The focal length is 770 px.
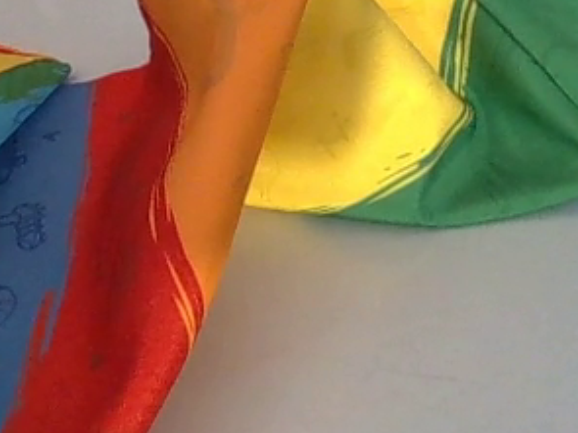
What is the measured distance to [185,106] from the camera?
19.5cm

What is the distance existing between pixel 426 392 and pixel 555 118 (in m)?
0.084

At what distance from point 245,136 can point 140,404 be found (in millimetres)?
64

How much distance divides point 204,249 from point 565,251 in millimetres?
108

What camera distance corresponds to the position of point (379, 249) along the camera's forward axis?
226 mm

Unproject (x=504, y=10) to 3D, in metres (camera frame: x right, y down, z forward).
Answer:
(0.056, -0.054, 0.223)

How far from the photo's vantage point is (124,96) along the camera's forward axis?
0.883 feet

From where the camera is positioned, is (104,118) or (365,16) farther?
(104,118)

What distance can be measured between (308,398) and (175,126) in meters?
0.078

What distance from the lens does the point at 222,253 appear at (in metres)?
0.170

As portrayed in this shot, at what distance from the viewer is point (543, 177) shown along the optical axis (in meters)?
0.229

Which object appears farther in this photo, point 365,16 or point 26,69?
point 26,69

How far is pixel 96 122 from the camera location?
26.2 centimetres

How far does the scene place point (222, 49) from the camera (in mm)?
184

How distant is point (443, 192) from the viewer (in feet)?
0.740

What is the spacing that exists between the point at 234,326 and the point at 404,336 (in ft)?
0.145

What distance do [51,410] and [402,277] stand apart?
0.102m

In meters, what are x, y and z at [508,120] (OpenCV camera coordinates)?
(0.059, -0.026, 0.230)

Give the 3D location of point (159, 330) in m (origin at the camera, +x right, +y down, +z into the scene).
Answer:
(-0.028, 0.024, 0.162)

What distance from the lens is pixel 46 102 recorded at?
0.896 ft
